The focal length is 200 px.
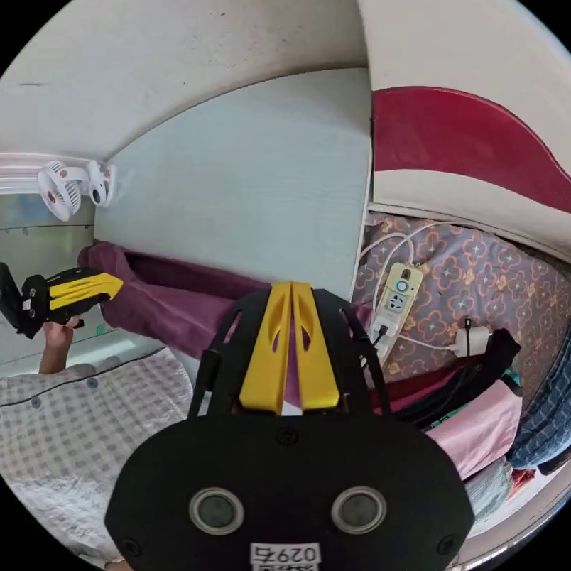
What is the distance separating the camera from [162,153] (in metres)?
0.327

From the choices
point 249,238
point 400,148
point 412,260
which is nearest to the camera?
point 400,148

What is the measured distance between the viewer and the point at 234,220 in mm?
273

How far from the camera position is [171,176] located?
32.1 cm

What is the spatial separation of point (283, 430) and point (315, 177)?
240mm

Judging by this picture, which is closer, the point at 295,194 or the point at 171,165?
the point at 295,194

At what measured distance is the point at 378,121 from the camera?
0.471 feet

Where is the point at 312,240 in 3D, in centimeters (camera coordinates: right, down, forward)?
(3.2, -5.4, 23.0)

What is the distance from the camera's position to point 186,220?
316 mm

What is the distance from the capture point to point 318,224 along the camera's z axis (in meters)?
0.224

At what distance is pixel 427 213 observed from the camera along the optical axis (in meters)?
0.361

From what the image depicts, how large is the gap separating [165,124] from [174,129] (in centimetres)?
6.0

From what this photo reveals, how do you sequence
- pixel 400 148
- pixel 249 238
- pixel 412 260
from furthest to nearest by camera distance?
pixel 412 260
pixel 249 238
pixel 400 148

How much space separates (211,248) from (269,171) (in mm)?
147

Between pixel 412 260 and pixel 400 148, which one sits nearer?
pixel 400 148

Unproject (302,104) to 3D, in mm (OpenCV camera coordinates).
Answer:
(23, -244, 199)

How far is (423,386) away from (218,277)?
52.6cm

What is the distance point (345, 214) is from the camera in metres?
0.208

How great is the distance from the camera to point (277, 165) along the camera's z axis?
231mm

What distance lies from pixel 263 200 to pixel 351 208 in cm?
11.5

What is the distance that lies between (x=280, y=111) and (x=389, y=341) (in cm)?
47.5

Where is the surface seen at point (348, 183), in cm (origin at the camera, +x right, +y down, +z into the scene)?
(7.1, -11.5, 20.0)

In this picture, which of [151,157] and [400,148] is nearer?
[400,148]
